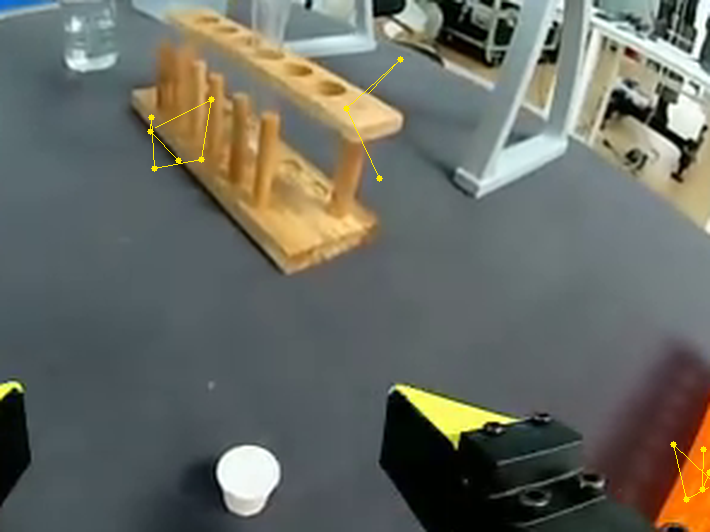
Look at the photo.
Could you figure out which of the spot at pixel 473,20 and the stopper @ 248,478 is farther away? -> The spot at pixel 473,20 is the more distant one.
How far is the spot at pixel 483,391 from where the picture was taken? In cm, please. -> Its depth is about 24.3 cm.
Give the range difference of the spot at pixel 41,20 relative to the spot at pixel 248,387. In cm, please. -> It's 34.4 cm farther away.
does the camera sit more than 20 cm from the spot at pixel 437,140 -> yes
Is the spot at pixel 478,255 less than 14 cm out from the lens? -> no
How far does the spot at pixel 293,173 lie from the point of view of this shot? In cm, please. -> 33.1 cm, roughly.
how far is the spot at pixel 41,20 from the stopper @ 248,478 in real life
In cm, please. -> Roughly 71.4 cm in a straight line.
